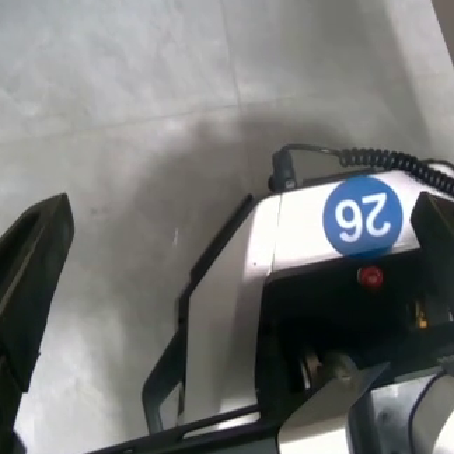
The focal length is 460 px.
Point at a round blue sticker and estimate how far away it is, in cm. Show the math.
Location: (363, 209)
Edge pixels: (362, 177), (362, 255)
Apparent size = 255 - 177 = 78 px
Physical size ≈ 9.1 cm
Depth = focal length · physical size / apparent size = 460 · 9.1 / 78 = 53.7 cm
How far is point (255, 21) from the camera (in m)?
0.719
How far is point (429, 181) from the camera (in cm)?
52.1
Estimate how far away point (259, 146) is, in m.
0.752
